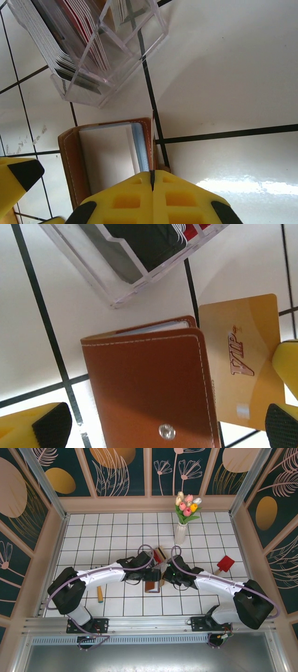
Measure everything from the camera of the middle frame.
* **the gold card at 239,361 depth estimate (inches):** 6
* **finger alignment to the credit cards at 139,230 (inches; count right and up as positive):** -1, +3
* **the gold card at 239,361 left or right of hand:** right
* **the credit cards at 139,230 distance from viewpoint (inches):** 4
